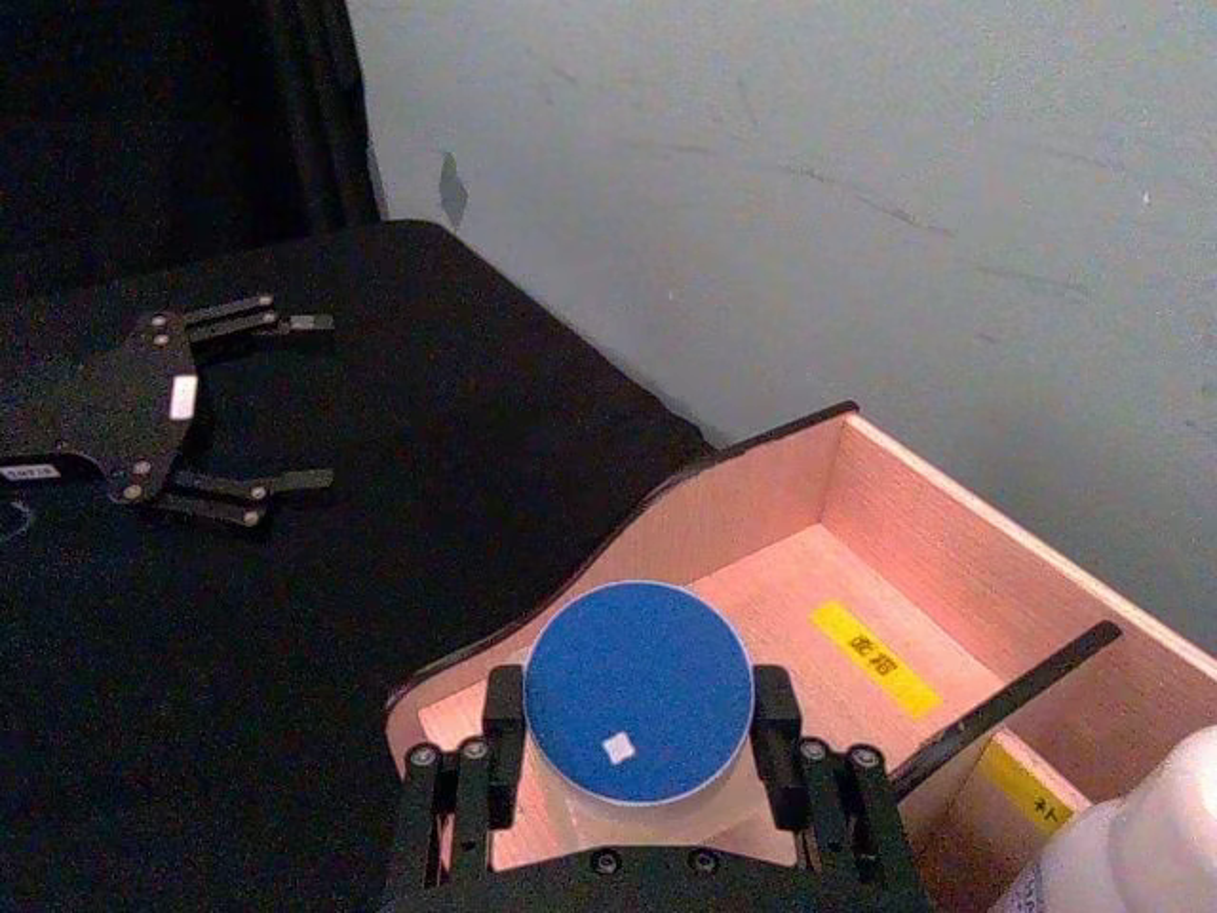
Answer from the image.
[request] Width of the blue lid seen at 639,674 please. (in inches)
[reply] 1.8 inches
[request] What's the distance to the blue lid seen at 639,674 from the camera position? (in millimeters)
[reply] 153 millimeters
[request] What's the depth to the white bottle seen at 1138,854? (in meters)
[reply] 0.116 meters
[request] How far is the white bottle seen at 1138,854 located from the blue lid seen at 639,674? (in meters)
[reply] 0.086 meters
